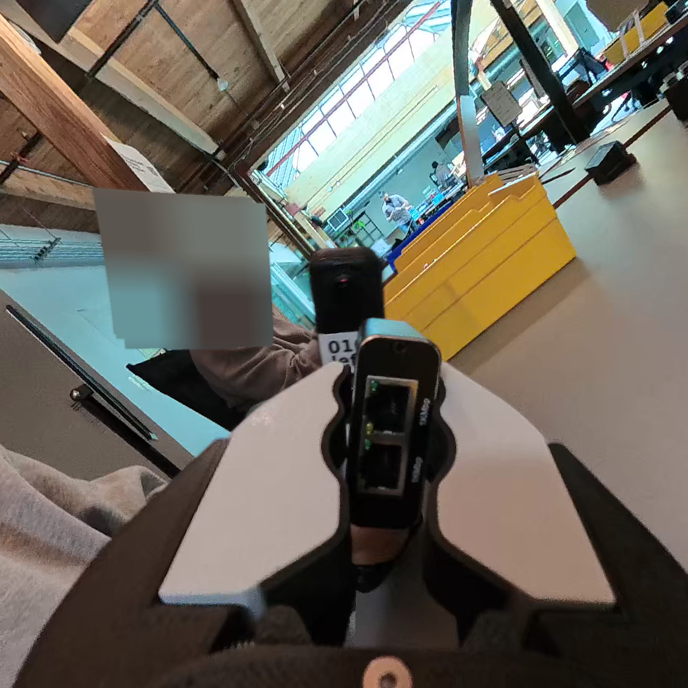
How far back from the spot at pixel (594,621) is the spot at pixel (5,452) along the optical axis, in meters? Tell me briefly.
Roughly 0.305 metres farther from the camera.

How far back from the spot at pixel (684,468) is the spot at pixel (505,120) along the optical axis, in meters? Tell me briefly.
Roughly 3.491 metres farther from the camera.

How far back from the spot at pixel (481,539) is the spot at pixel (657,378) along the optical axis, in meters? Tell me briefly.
Roughly 0.150 metres farther from the camera.

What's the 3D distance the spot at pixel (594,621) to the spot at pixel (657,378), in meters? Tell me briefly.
Looks like 0.217 metres.

